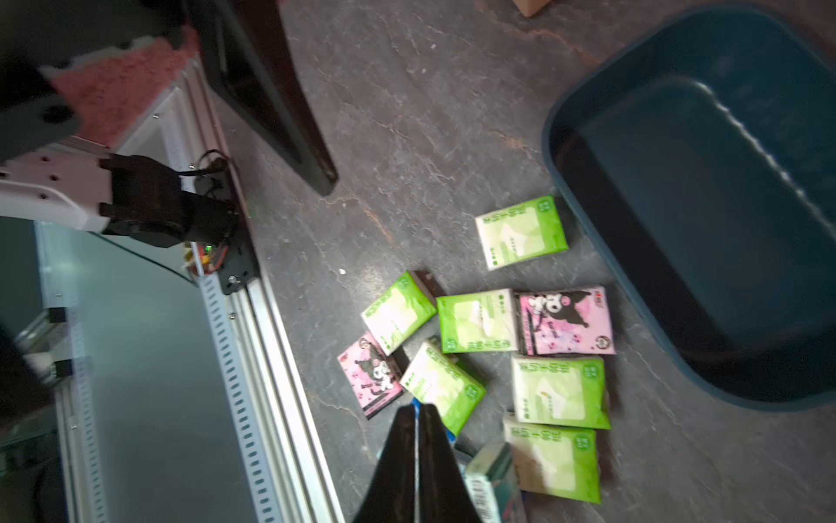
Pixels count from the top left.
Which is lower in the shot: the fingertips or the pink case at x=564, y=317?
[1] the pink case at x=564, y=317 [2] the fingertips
2
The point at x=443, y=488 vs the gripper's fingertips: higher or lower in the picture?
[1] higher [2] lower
2
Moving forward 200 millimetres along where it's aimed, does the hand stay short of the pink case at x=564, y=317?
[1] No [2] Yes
1
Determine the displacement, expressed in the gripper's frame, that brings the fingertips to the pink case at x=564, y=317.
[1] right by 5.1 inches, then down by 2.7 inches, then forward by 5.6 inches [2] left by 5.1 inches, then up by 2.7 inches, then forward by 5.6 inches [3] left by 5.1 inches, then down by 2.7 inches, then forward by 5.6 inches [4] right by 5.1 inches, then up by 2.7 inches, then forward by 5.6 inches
1
